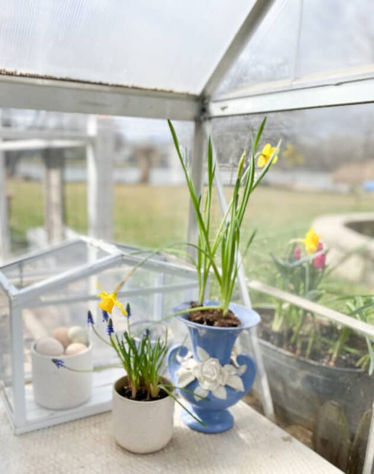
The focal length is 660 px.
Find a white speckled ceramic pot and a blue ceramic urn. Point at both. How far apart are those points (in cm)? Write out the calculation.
White speckled ceramic pot: pixel (142, 421), depth: about 100.7 cm
Blue ceramic urn: pixel (212, 370), depth: about 104.9 cm
Offset across the image: about 12.9 cm
Depth offset = 104.9 - 100.7 = 4.2 cm
Straight-line distance = sqrt(offset across the image^2 + depth offset^2) = sqrt(12.9^2 + 4.2^2) = 13.6 cm
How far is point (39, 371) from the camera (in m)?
1.073
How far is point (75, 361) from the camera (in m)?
1.083
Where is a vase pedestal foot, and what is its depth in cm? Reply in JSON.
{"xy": [208, 419], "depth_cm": 109.0}
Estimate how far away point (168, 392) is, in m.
1.023
